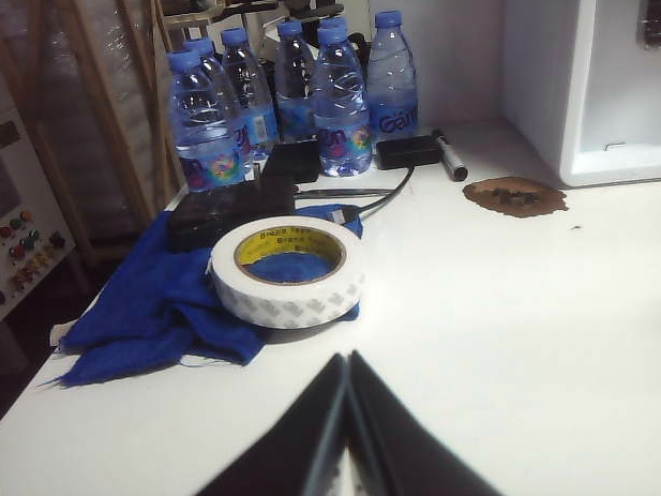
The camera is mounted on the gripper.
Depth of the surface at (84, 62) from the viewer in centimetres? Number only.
165.2
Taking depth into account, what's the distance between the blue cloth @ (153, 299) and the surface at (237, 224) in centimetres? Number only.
9.1
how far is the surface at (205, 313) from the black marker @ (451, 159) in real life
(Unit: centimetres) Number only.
34.3
